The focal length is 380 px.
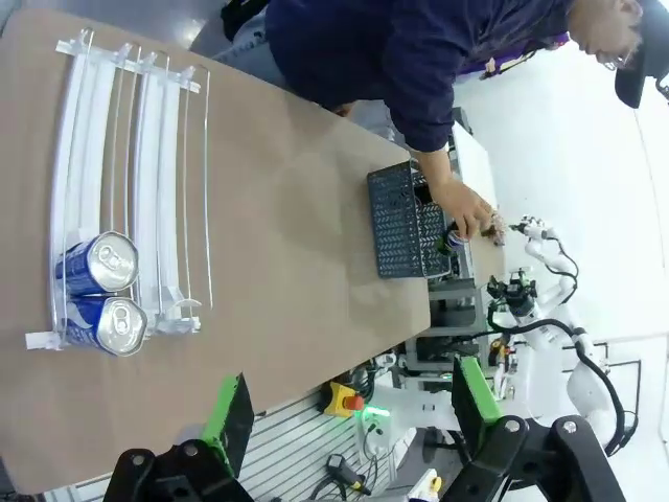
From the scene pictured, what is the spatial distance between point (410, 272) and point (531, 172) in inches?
151.28

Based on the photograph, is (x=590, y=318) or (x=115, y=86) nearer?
(x=115, y=86)

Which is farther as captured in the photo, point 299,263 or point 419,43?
point 299,263

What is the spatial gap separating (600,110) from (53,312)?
15.893 ft

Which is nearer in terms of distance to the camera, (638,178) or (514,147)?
(638,178)

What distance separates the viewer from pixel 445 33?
0.51 metres

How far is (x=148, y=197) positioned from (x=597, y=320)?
446.2 centimetres

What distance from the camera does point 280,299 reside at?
0.66m

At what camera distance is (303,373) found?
2.248ft

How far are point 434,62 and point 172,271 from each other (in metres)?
0.51

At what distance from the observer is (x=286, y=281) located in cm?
67.3

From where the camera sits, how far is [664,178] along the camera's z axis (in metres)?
2.99

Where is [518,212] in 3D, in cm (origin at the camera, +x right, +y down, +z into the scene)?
(207.7, -67.4, 407.7)

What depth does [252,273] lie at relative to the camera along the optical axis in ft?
1.99

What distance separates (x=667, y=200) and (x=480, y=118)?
2.49 m

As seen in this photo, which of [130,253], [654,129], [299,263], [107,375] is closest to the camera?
[130,253]

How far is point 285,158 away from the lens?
698 mm

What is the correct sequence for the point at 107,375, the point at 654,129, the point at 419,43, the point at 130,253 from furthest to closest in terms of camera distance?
the point at 654,129
the point at 419,43
the point at 107,375
the point at 130,253

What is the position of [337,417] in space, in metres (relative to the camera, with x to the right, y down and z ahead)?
(-0.013, 0.403, 0.981)

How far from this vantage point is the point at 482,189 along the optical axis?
3.07 metres

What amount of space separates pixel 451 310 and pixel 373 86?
2.53 metres

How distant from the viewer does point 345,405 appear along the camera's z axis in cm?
91.3

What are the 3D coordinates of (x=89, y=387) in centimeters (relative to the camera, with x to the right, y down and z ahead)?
(-29.5, 13.7, 35.9)
